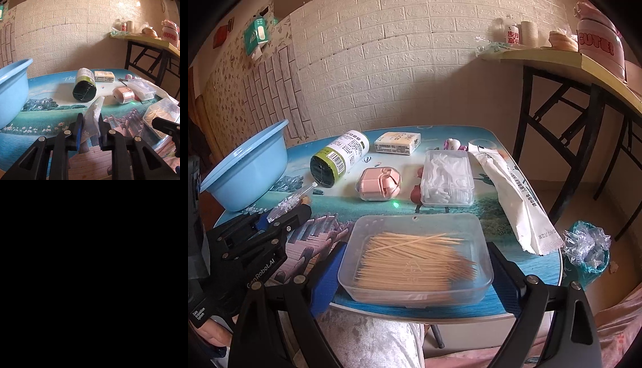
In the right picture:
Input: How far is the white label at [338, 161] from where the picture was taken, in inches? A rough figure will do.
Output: Approx. 8 inches
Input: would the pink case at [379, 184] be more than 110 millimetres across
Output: No
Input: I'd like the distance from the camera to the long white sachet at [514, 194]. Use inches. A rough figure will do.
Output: Approx. 6 inches
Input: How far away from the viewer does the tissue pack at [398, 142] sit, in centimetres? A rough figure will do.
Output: Approx. 25 centimetres
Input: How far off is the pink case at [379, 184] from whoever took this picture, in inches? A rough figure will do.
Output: Approx. 7 inches
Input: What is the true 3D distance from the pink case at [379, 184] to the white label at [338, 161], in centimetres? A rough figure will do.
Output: Approx. 8 centimetres
